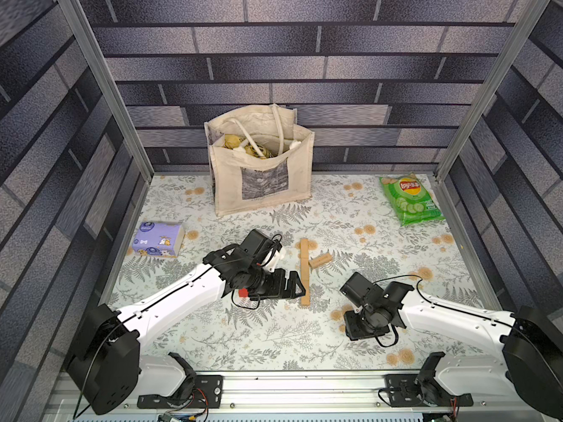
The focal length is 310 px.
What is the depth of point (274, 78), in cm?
97.1
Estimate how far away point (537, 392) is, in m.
0.43
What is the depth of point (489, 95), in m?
0.98
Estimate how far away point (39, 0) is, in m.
0.71
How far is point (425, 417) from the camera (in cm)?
72.7
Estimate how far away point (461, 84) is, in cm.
98.7
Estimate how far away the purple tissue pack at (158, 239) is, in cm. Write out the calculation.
Edges: (156, 256), (159, 222)
Physical size ≈ 10.7 cm
Size in pixels = √((159 - 156)² + (256 - 222)²) = 34 px
Distance = focal length × physical size / size in pixels = 310 × 10.7 / 34 = 97.6 cm
